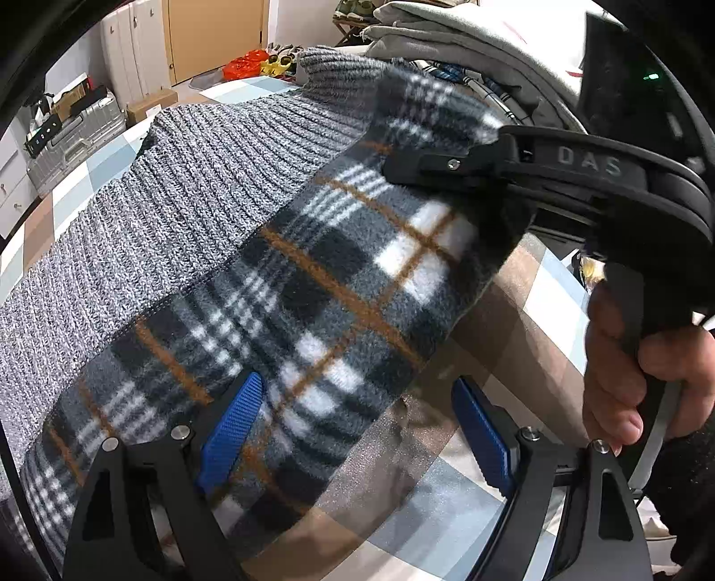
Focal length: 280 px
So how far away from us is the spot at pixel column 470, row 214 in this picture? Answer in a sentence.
It's roughly 4 inches from the lens.
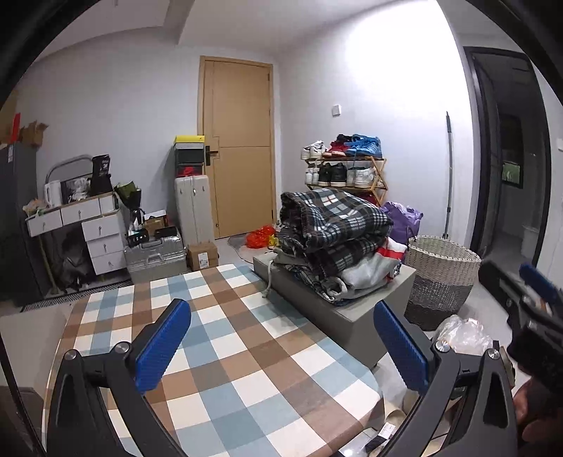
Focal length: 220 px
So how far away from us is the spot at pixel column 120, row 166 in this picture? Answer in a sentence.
It's roughly 54 inches from the lens.
